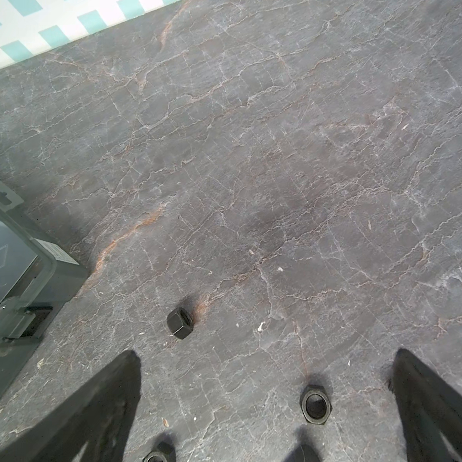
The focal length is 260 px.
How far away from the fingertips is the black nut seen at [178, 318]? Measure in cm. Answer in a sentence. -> It's 13.3 centimeters.
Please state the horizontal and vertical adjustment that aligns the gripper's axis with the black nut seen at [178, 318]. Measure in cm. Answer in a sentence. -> Move the gripper 6.7 centimeters to the left and 7.0 centimeters down.
